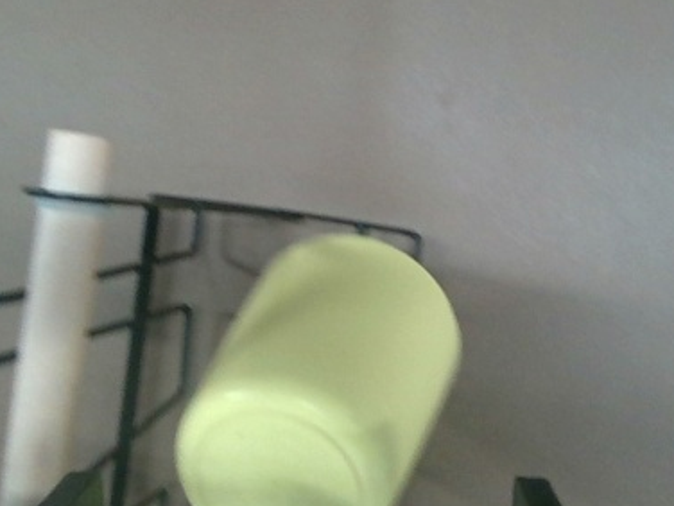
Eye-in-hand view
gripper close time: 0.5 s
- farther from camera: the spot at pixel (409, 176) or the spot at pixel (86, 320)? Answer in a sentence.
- Of the spot at pixel (409, 176) and the spot at pixel (86, 320), the one sitting further away is the spot at pixel (409, 176).
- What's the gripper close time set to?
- 0.5 s
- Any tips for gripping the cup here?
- Grip it gently across its smooth sides and lift it clear of the wire rack before moving sideways.
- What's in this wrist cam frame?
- A blurry view of a tilted, upside-down yellow-green cup on a dark wire rack, with a white cylindrical object to its left and a plain grey surface behind.
